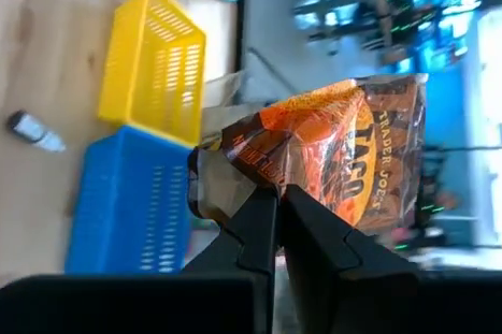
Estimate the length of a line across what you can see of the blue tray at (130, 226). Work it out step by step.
Actual size ≈ 11.4 cm
Edges: (79, 196), (188, 215)
Size in the image = √((188 − 79)² + (215 − 196)²) = 111 px
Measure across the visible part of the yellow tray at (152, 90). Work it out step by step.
Actual size ≈ 11.2 cm
Edges: (108, 53), (202, 69)
Size in the image = √((202 − 108)² + (69 − 53)²) = 95 px
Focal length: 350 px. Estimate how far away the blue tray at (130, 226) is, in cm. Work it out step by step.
Depth = focal length × actual size ÷ size in the image = 350 × 11.4 ÷ 111 = 35.9 cm
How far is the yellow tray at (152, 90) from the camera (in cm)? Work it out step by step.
Depth = focal length × actual size ÷ size in the image = 350 × 11.2 ÷ 95 = 41.3 cm
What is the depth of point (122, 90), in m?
0.330
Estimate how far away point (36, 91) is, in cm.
29.8
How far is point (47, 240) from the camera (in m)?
0.300
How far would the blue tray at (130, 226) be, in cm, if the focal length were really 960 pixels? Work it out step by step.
Depth = focal length × actual size ÷ size in the image = 960 × 11.4 ÷ 111 = 98.6 cm
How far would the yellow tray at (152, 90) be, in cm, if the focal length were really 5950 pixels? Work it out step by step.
Depth = focal length × actual size ÷ size in the image = 5950 × 11.2 ÷ 95 = 701.5 cm
